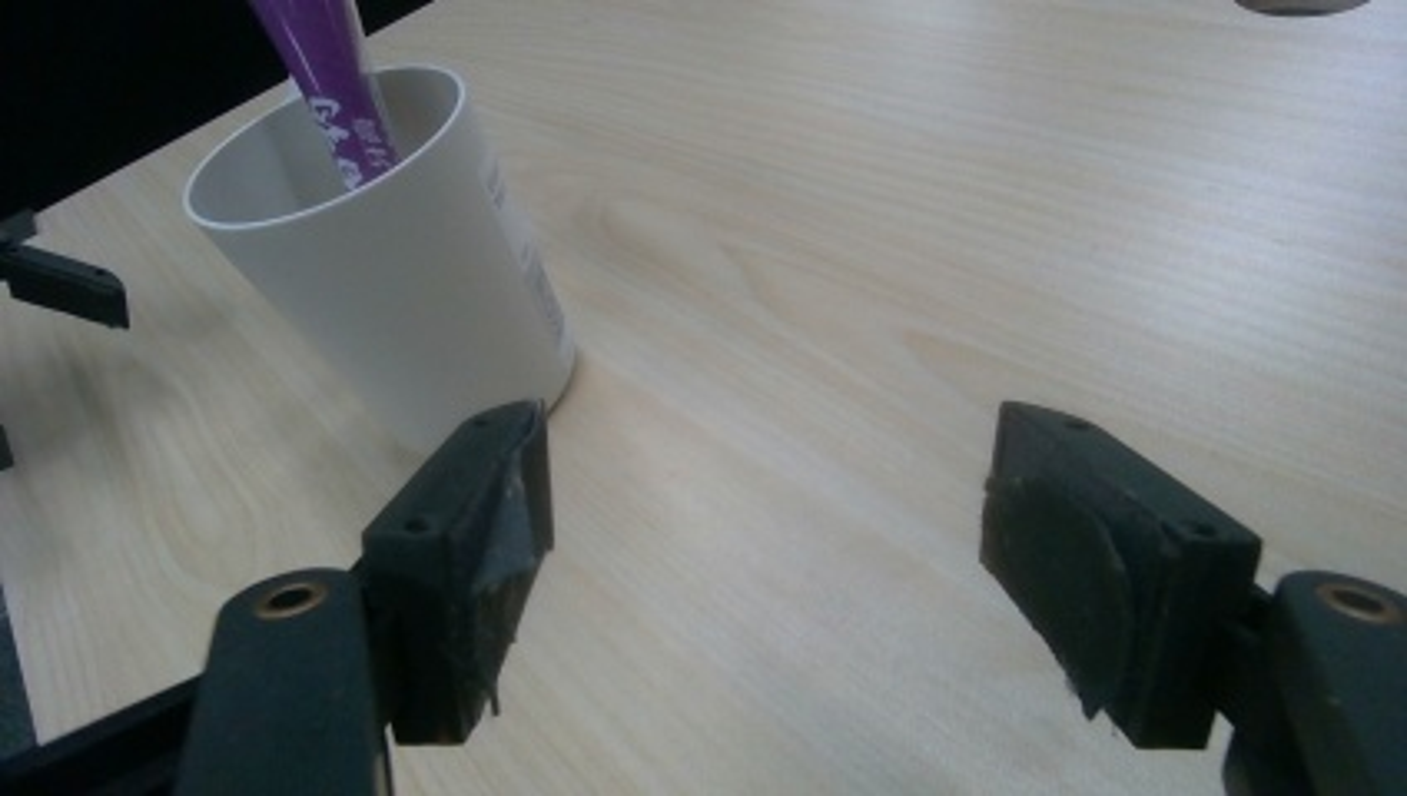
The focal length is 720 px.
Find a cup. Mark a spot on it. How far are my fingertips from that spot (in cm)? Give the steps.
Where the fingertips would meet: at (759, 439), depth ≈ 11.2 cm
Cup: at (393, 266), depth ≈ 17.4 cm
Ahead = object depth − fingertip depth = 17.4 − 11.2 = 6.2 cm
Right of the fingertips ≈ -8.4 cm
Down from the fingertips ≈ -3.8 cm
Straight-line distance = √(ahead² + right² + down²) = √(6.2² + (-8.4)² + (-3.8)²) = 11.1 cm
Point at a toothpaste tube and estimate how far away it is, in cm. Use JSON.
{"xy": [343, 87], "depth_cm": 18.0}
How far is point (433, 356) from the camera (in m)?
0.200
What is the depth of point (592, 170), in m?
0.342
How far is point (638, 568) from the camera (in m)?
0.198
